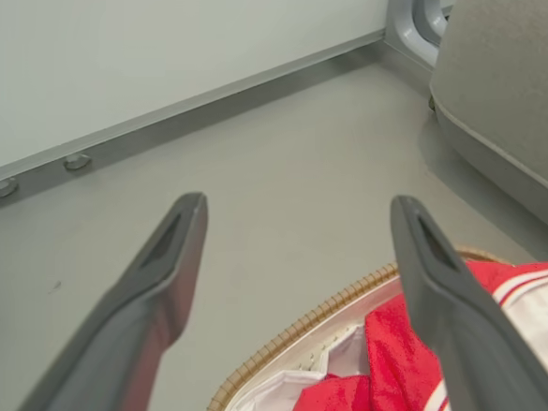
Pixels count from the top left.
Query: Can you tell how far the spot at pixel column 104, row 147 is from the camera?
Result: 26.3 in.
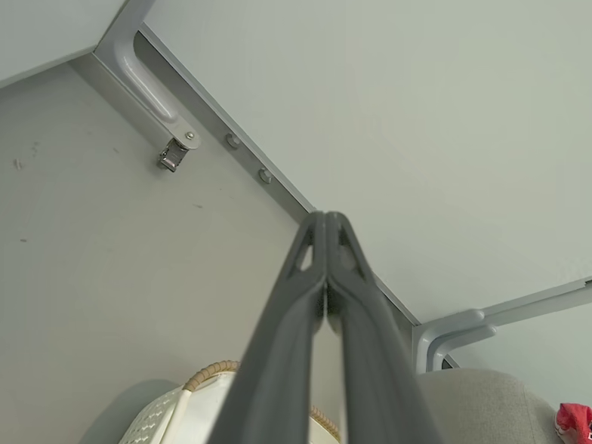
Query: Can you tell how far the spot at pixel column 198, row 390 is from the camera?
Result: 15.3 in.
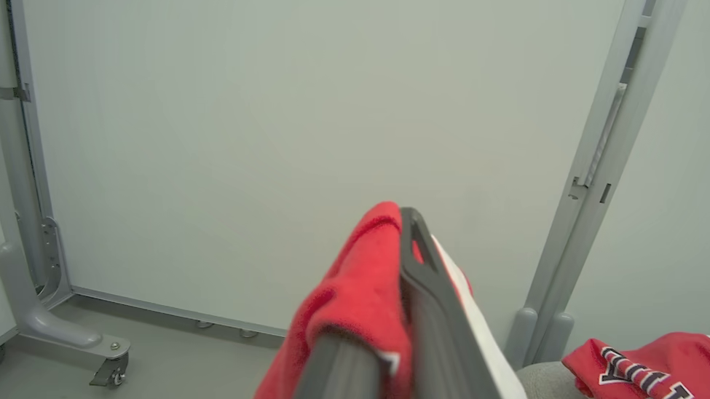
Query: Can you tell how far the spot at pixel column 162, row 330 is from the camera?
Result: 30.3 in.
